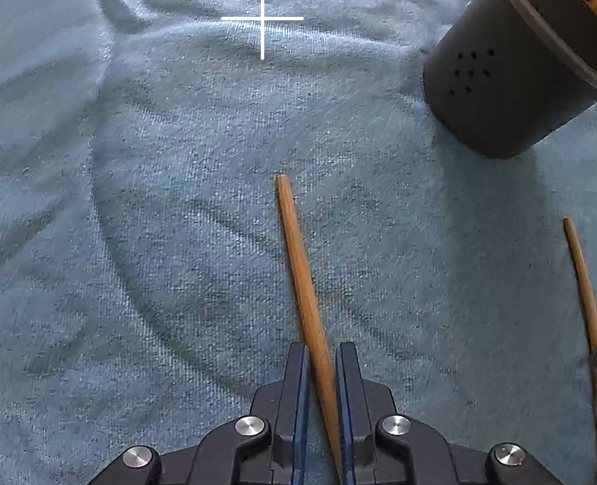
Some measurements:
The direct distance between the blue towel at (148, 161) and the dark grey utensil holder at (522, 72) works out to 15.4 centimetres.
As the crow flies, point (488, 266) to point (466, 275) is 1.4 centimetres.
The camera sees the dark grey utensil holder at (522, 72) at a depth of 11.4 centimetres.
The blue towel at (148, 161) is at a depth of 13.6 centimetres.
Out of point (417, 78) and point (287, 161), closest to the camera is point (287, 161).
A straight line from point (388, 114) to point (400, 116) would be 0.6 centimetres long.
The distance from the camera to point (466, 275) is 14.6 centimetres.
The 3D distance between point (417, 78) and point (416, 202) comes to 7.5 centimetres.
